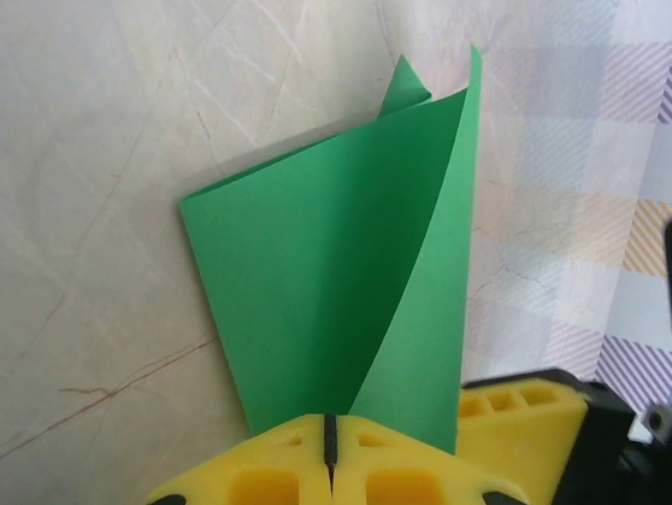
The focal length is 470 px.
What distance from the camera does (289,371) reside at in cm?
9.3

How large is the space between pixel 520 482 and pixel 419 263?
93 mm

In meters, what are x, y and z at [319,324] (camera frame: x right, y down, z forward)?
(-0.003, 0.014, 0.094)

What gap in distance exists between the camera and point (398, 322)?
0.301ft

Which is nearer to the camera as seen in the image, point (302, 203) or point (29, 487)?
point (29, 487)

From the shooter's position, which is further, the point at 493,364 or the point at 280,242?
the point at 493,364

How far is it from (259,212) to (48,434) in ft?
0.15

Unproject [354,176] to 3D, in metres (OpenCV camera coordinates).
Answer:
(0.004, -0.015, 0.095)

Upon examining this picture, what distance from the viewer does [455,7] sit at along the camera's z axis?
126 millimetres

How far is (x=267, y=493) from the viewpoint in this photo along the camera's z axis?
0.07 metres

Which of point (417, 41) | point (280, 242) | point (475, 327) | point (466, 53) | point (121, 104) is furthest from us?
point (475, 327)

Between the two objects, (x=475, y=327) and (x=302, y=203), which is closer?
(x=302, y=203)

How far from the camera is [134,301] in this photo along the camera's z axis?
70 millimetres

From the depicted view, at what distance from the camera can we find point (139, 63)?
63mm

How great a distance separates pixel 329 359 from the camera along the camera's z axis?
0.314 ft

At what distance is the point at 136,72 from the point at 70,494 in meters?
0.06

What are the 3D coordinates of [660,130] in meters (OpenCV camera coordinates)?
(0.379, -0.142, 0.557)

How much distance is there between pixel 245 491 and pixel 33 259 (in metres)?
0.04

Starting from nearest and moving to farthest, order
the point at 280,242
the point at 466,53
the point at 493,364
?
the point at 280,242 < the point at 466,53 < the point at 493,364

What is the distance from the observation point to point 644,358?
1.947 feet

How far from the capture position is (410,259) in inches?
3.71

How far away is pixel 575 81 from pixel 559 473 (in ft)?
0.58
